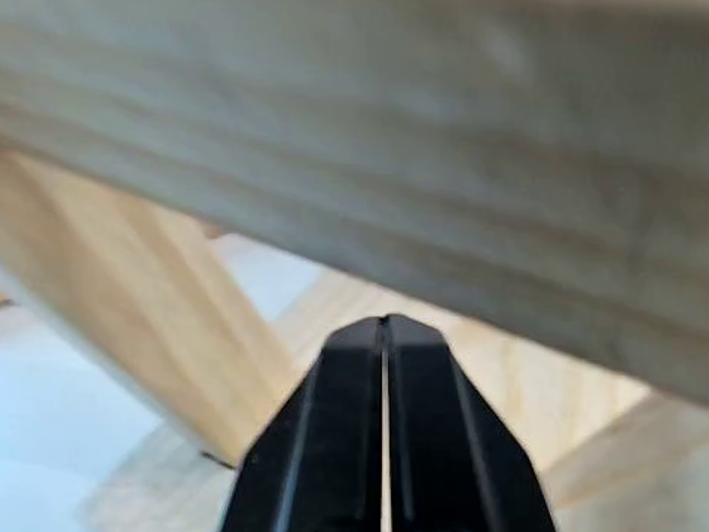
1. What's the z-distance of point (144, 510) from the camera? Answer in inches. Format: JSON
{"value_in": 6.0}
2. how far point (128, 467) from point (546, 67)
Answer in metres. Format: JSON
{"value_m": 0.184}
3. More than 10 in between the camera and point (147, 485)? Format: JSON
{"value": false}
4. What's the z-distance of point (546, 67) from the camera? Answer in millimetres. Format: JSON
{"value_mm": 45}
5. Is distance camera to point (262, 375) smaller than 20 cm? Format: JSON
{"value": true}
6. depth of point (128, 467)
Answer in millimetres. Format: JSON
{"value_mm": 165}
